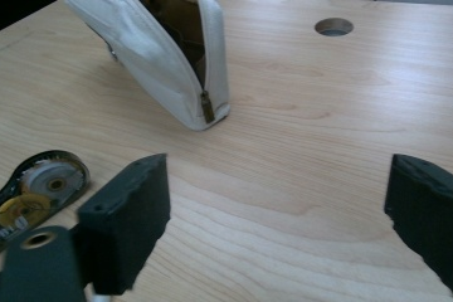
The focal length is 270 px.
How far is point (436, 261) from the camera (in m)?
0.075
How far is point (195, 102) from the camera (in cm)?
23.6
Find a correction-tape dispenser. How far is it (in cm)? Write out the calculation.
Location: (32, 191)
Endpoints: (12, 175), (43, 221)
Apparent size = √((43 − 12)² + (221 − 175)²) = 55 px
Physical size ≈ 4.2 cm
Distance from the camera = focal length × physical size ÷ apparent size = 270 × 4.2 ÷ 55 = 20.6 cm
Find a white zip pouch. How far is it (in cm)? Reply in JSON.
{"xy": [171, 57], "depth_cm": 21.0}
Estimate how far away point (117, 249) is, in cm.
6.6
